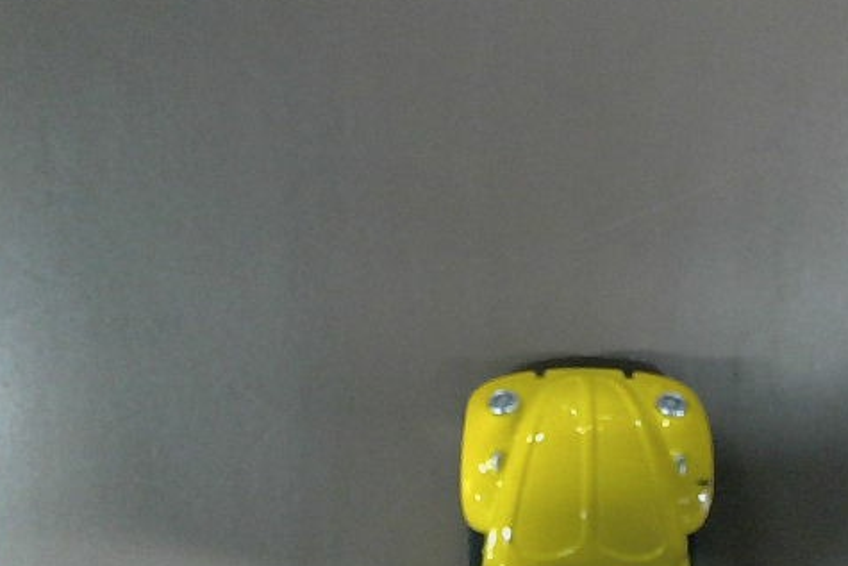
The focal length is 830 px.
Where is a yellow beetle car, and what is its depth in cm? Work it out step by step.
Position in the image: (588, 459)
Edges: (481, 561), (688, 561)
Size in the image = 688 - 481 = 207 px
Physical size ≈ 3.7 cm
Distance from the camera = focal length * physical size / size in the image = 830 * 3.7 / 207 = 14.8 cm
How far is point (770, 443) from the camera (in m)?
0.180
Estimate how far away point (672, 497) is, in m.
0.148
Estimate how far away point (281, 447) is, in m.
0.177
